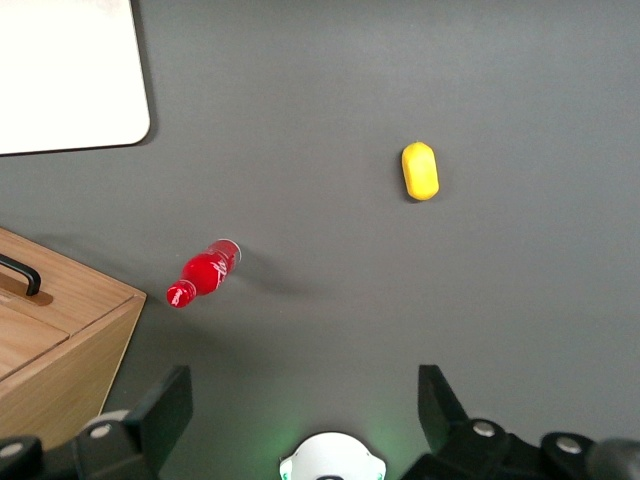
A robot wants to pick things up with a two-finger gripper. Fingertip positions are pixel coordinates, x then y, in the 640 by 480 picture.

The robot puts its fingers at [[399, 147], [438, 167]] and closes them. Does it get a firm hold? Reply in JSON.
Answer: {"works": true}

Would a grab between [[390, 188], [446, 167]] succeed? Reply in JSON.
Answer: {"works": true}

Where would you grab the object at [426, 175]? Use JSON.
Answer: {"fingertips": [[396, 176], [438, 166]]}

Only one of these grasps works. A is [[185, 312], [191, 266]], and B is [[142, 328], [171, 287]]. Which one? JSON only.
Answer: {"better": "A", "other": "finger_hits_object"}

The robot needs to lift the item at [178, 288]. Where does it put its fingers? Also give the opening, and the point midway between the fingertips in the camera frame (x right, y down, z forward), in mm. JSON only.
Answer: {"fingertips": [[165, 299], [206, 279]], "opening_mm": 59, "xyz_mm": [-168, 59, 464]}

